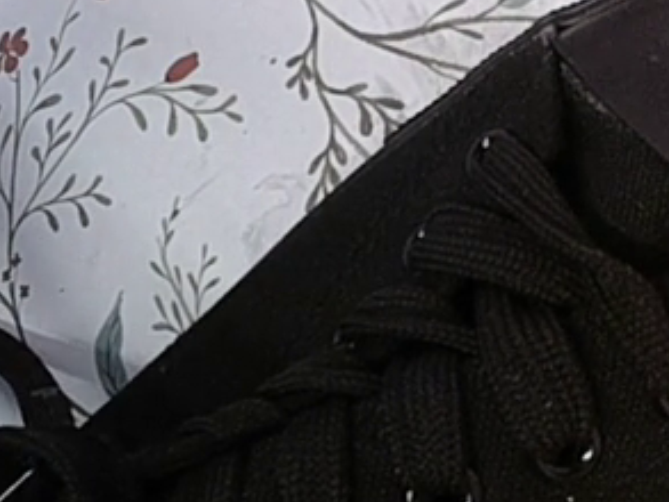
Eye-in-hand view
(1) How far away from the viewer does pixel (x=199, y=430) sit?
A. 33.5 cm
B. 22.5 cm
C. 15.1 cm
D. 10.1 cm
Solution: D
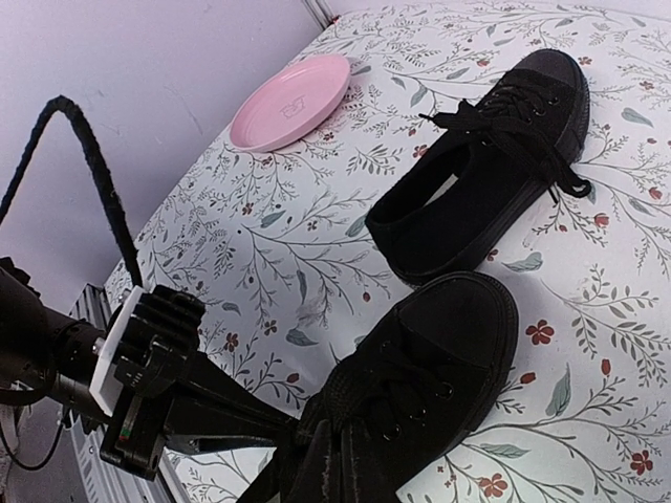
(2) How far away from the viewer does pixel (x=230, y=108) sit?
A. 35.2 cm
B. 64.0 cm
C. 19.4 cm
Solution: B
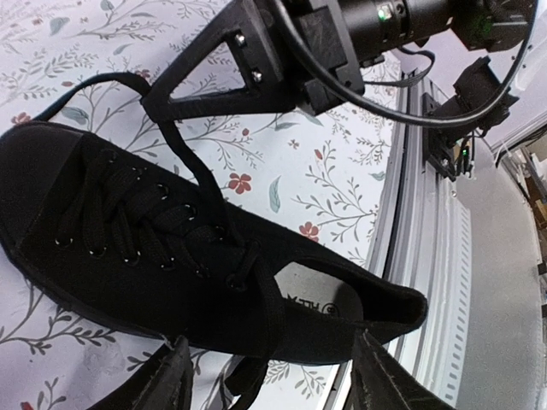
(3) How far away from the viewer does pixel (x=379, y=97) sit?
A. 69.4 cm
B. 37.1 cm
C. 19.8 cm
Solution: B
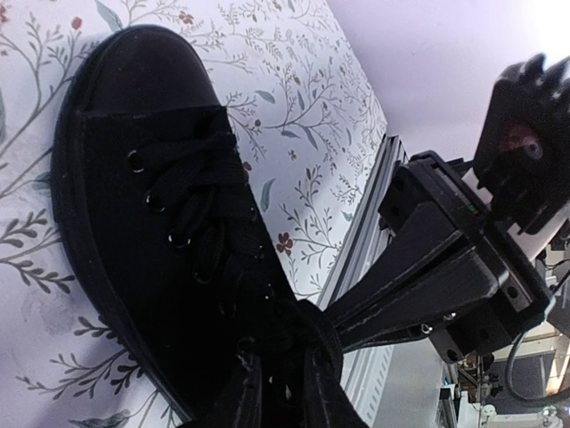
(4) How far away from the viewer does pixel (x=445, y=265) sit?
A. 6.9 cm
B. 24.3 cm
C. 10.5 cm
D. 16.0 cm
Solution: C
